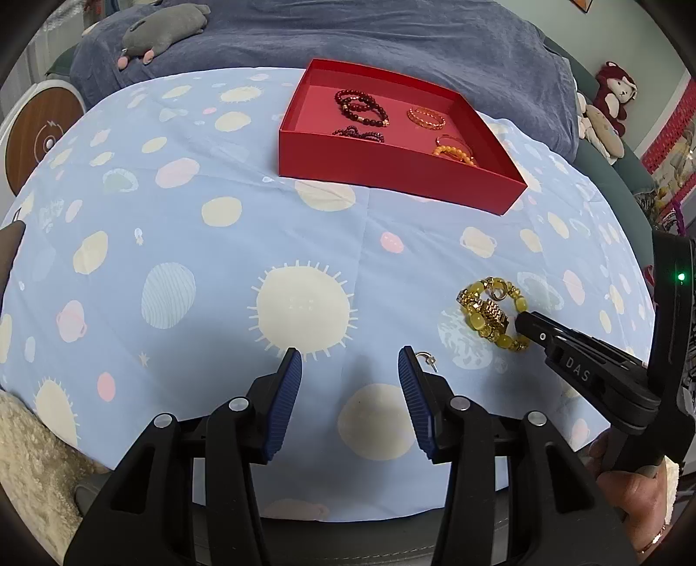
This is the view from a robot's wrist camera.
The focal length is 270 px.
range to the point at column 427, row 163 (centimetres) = 20.4
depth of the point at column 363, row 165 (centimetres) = 20.9
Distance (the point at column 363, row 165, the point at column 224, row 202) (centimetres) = 11.9
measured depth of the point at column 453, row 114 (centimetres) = 34.7
